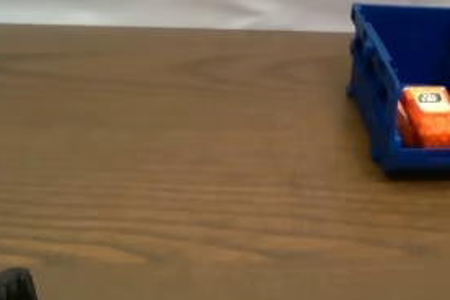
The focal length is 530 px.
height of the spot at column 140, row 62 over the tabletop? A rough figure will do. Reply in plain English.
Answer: Its height is 0 cm.
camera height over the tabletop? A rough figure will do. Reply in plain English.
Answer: It's 25 cm up.
